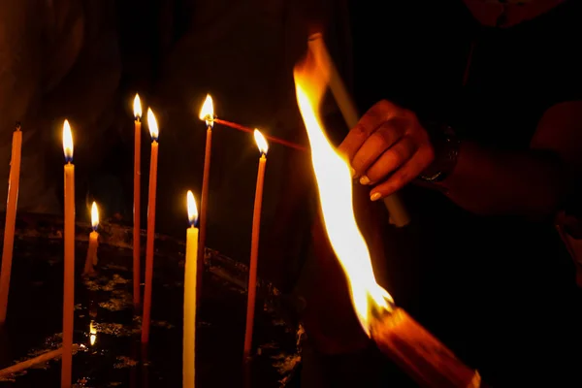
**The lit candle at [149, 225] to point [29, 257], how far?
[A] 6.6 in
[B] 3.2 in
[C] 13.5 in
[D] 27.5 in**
A

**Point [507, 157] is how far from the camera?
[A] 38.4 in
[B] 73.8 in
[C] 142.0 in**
A

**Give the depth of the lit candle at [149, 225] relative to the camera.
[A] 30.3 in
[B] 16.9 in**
A

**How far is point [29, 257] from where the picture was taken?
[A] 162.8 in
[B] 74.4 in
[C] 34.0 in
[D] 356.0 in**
C

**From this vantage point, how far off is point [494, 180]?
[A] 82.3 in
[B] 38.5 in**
B

